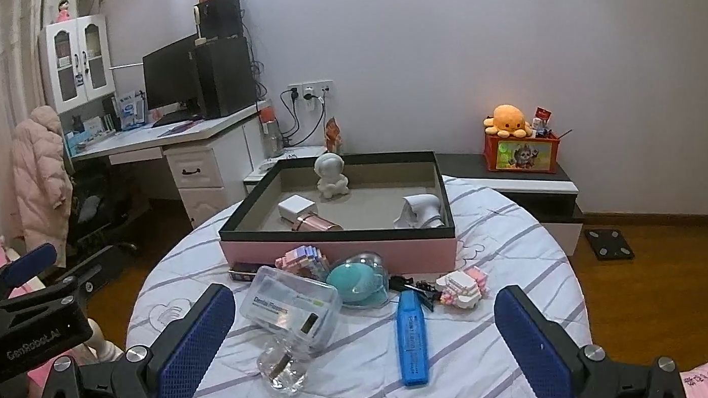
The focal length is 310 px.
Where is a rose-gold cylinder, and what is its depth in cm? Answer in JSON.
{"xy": [311, 221], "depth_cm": 37.1}
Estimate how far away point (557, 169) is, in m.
1.22
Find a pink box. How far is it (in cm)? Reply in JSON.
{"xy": [255, 235], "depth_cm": 34.8}
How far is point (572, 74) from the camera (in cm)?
115.4
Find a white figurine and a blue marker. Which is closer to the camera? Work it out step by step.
White figurine: pixel (333, 183), depth ≈ 51.2 cm
Blue marker: pixel (412, 335), depth ≈ 25.1 cm
Depths: 25.1 < 51.2
Closer to the camera: blue marker
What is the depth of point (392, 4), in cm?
121.5
